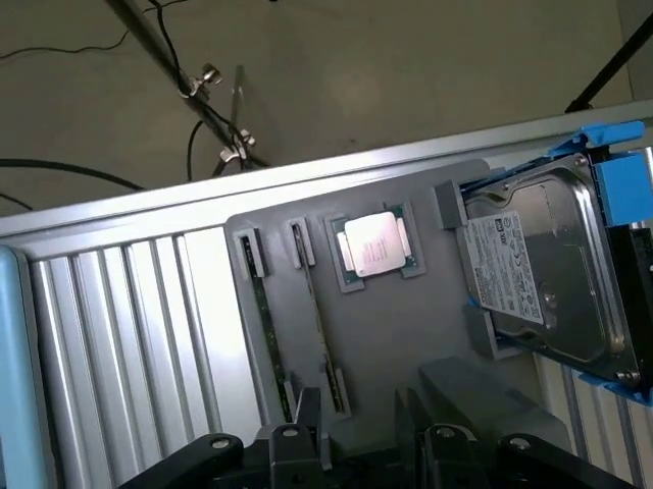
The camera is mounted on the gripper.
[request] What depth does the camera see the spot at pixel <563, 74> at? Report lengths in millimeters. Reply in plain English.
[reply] I'd estimate 1226 mm.
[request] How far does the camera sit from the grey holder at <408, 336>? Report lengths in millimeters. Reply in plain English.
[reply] About 305 mm.
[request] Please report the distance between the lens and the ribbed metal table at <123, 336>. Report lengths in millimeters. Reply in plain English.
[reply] That's 300 mm.
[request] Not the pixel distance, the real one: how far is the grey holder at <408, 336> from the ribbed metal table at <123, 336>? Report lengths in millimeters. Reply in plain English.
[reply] Estimated: 215 mm.
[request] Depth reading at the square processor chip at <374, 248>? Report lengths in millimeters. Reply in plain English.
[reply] Roughly 291 mm.
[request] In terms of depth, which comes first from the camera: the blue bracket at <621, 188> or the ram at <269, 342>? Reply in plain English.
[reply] It's the blue bracket.
